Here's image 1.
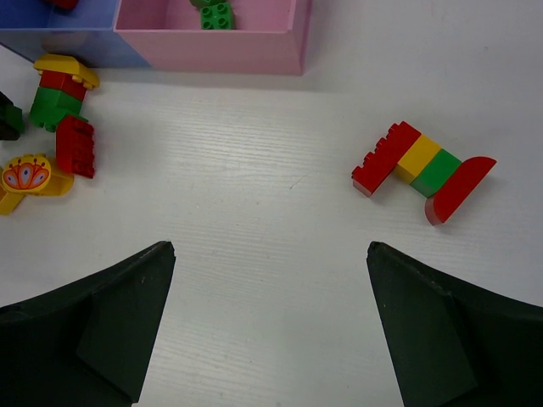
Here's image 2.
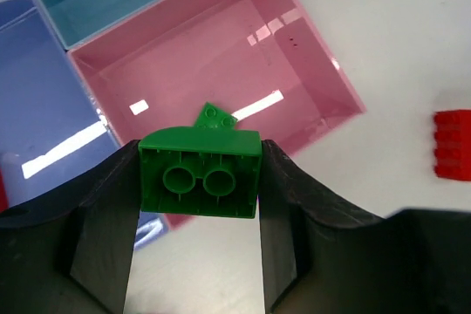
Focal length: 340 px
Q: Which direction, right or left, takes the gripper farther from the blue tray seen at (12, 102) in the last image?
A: right
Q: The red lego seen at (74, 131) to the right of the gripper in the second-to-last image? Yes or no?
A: No
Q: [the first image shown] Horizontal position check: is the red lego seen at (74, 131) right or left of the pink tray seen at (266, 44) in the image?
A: left
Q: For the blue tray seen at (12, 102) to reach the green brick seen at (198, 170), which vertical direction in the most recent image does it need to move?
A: down
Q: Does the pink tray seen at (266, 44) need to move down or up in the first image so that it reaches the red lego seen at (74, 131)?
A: down
